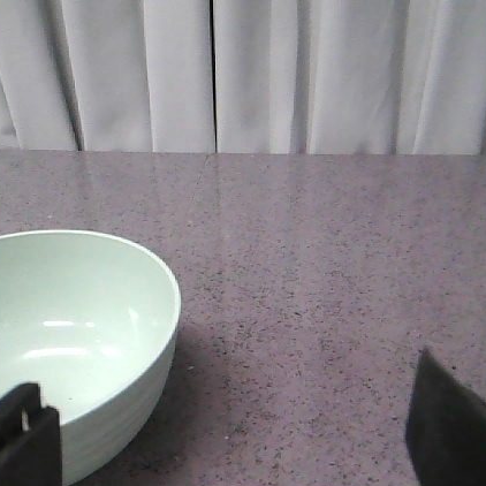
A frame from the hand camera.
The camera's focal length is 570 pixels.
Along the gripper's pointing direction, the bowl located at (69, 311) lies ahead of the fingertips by 29.3 cm.
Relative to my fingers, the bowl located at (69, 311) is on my left.
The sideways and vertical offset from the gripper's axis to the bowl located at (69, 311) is 11.9 cm left and 11.5 cm down.
